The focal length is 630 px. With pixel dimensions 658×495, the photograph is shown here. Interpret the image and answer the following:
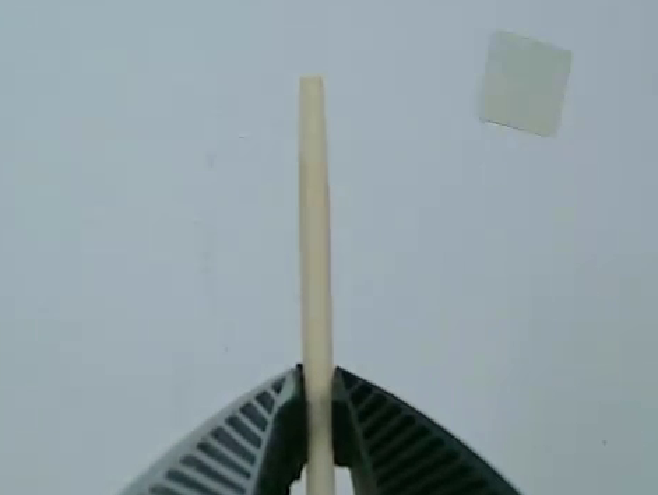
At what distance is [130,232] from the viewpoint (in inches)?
14.91

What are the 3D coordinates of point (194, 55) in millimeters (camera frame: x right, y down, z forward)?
(-73, -105, 358)

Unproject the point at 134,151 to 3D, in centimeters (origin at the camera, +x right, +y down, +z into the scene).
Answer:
(-10.9, -5.3, 36.7)

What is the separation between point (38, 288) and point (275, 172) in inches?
6.00

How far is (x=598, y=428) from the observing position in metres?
0.43

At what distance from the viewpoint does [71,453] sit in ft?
1.29

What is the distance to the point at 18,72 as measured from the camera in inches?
13.76

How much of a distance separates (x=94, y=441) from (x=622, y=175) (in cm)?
37.0

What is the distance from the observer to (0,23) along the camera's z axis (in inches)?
13.58

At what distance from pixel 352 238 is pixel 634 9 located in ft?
0.72

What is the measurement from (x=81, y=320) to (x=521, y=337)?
10.96 inches

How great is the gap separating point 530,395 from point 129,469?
0.27m

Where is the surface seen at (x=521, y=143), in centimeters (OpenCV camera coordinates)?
(12.0, -6.5, 39.1)

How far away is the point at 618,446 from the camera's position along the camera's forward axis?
17.28 inches

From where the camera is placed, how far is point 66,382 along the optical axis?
15.28 inches

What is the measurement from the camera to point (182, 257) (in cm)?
38.5

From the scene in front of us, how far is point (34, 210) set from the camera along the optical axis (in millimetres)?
369

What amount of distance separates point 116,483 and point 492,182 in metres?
0.30
